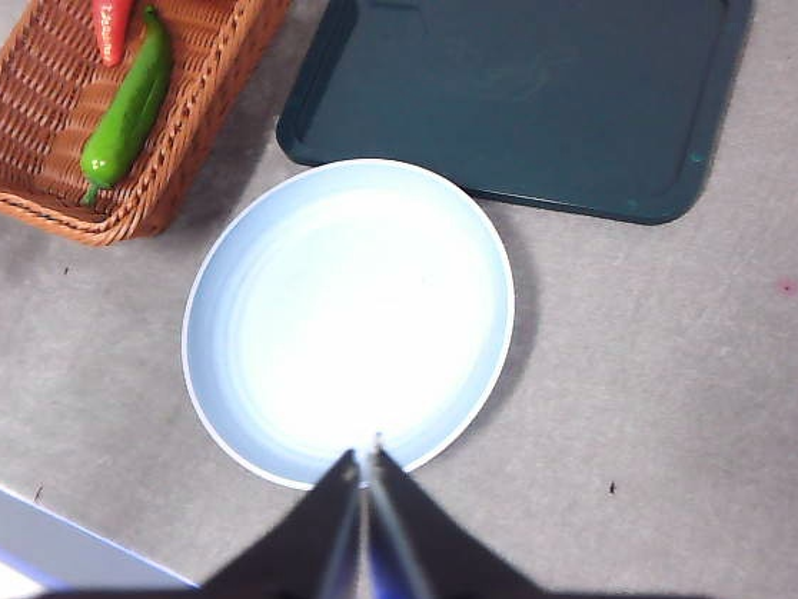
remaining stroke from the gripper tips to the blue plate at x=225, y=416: 24.7 cm.
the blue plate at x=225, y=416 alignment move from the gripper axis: Left 8.6 cm; down 11.4 cm.
